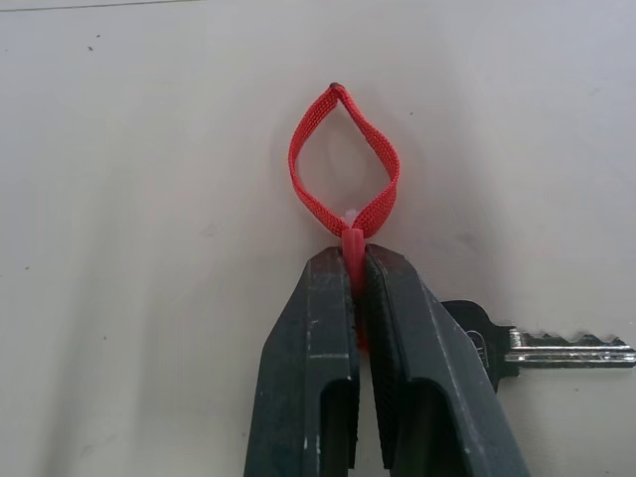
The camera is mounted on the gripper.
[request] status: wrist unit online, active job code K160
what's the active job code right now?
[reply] the active job code is K160.
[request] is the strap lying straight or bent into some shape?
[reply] bent into a loop
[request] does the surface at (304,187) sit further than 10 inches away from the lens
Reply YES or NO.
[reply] NO
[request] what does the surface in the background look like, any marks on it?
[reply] plain and pale with a few dark specks
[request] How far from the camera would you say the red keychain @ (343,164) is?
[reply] 4.5 inches
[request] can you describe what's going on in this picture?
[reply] a dark gripper is reaching over a pale surface, with a red strap loop between its two fingers. a key with a black head and a silver blade is lying to the right, partly hidden behind the gripper.
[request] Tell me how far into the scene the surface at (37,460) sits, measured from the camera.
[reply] 3.7 inches
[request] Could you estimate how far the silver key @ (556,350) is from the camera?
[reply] 3.6 inches
